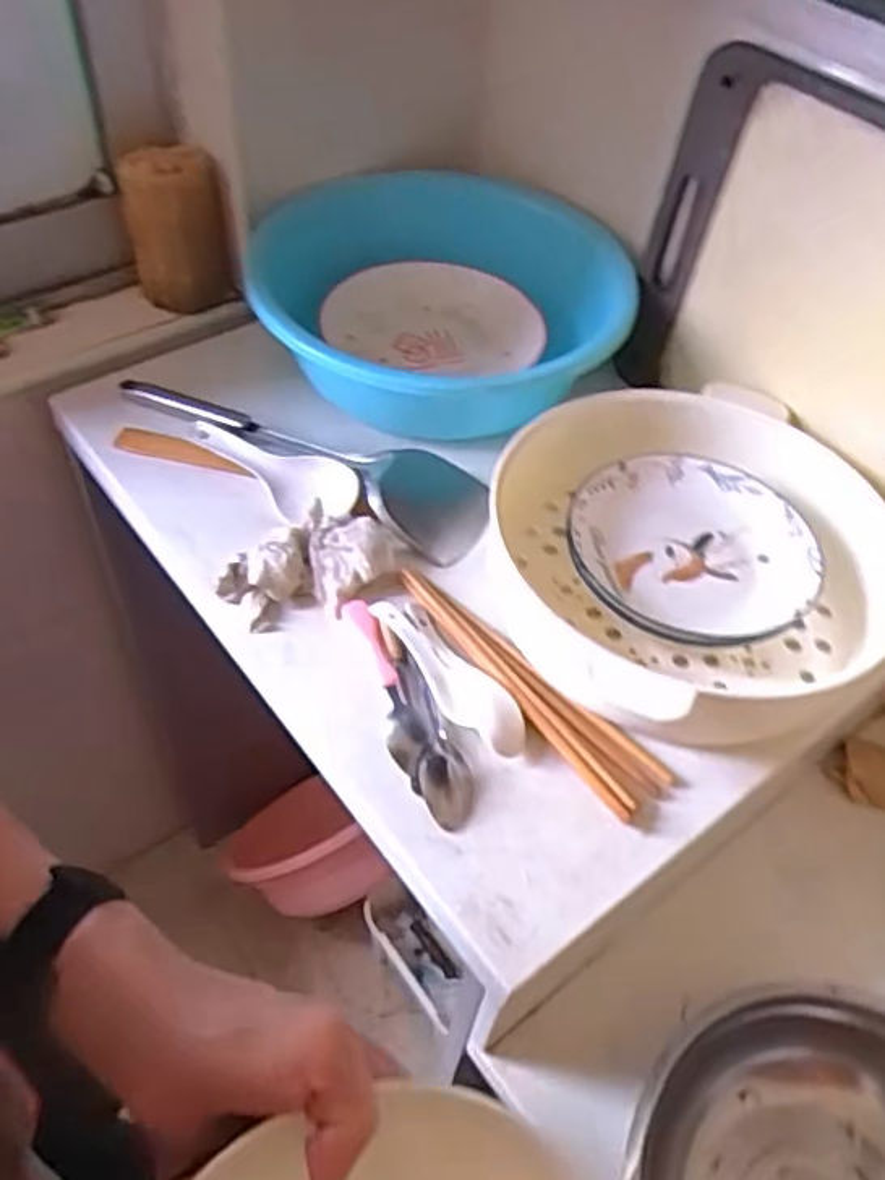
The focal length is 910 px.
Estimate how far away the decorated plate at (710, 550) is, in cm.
66.6
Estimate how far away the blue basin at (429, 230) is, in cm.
79.4
